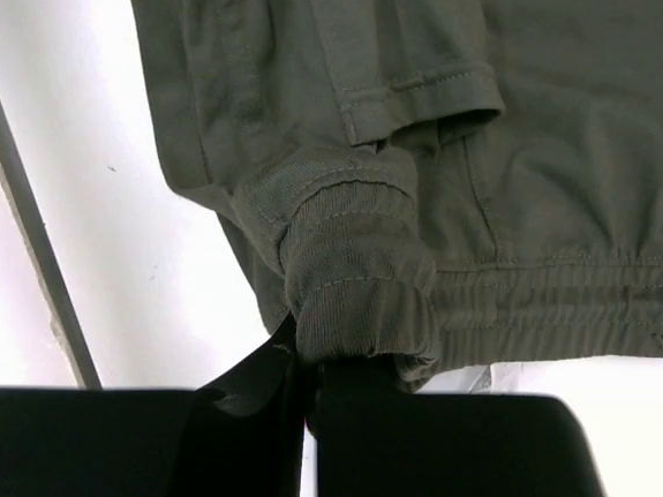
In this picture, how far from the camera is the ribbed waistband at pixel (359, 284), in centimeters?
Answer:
11.8 centimeters
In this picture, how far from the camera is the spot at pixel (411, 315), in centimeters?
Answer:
12.0 centimeters
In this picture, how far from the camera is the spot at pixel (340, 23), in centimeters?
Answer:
17.5 centimeters
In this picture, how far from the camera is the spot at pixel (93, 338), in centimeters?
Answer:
28.5 centimeters
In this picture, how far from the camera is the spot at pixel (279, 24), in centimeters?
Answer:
19.2 centimeters
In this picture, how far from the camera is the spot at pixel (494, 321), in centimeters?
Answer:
23.4 centimeters
